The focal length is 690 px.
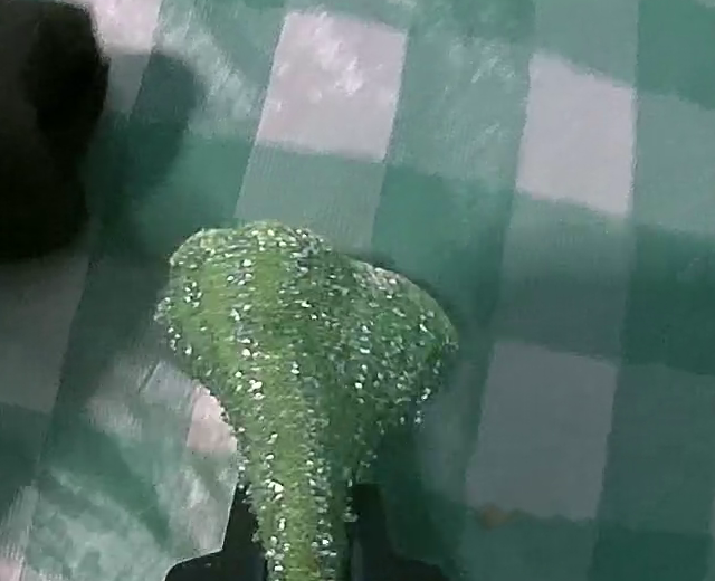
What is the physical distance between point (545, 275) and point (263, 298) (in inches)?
2.79

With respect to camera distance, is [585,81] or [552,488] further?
[585,81]

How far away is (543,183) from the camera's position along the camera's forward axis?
152 mm

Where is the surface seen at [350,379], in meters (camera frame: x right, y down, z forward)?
(-0.001, 0.015, 0.116)

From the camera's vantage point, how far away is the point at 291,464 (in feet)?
0.320

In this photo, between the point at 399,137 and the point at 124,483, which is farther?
the point at 399,137

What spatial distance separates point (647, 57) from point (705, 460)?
10.0 cm

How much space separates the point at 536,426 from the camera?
14.0cm

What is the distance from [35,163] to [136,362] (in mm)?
46

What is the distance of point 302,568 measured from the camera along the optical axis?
0.300 ft

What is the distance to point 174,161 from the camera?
0.487ft

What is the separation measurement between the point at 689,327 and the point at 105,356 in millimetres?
130

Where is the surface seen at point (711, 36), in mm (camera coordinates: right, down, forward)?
(98, -71, 163)

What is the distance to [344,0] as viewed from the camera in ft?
0.517

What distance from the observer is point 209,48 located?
154 millimetres

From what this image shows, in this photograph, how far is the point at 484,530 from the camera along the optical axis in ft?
0.439

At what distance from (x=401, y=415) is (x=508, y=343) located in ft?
0.098

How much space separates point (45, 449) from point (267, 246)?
0.068 meters

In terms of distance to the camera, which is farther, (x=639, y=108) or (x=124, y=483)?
(x=639, y=108)

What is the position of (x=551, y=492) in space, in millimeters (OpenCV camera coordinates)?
(41, 42, 136)

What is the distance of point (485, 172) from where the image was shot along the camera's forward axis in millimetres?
152
